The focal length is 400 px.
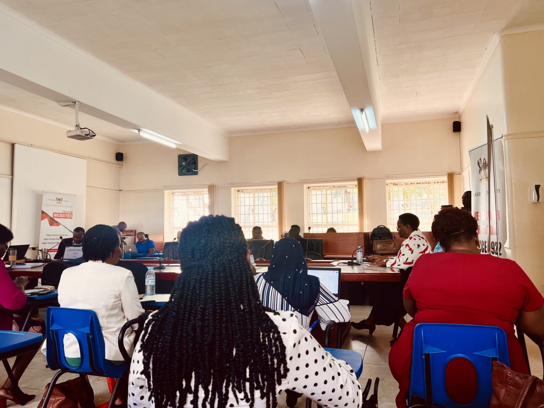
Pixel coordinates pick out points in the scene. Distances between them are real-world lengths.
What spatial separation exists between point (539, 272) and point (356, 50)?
9.98 feet

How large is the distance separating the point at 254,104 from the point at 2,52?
4.16 metres

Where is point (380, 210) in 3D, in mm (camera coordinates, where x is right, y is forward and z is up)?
(2435, 8906, -141)

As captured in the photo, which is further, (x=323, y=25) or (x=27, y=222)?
(x=27, y=222)

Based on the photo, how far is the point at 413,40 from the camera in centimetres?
493

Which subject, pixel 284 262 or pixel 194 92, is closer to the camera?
pixel 284 262

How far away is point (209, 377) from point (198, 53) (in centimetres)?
476

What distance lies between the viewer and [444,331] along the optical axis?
1602mm

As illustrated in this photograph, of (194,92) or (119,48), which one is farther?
(194,92)

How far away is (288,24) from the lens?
4.46 metres

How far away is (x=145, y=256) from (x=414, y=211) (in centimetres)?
582

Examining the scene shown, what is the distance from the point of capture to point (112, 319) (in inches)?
82.6

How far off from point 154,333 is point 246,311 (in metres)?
0.27

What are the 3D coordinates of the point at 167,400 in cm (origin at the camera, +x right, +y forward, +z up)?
(-28, 107, -53)

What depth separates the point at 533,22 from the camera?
4.34 m

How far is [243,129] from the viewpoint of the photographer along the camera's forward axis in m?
9.40

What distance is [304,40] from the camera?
4.84 m

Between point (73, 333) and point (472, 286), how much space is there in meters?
1.94

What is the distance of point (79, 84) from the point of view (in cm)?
499

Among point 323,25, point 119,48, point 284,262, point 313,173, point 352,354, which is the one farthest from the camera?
point 313,173

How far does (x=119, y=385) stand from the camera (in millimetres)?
2182

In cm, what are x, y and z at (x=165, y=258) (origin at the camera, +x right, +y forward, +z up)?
(-161, 596, -82)

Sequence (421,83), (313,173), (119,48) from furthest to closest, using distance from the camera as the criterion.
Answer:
(313,173) → (421,83) → (119,48)
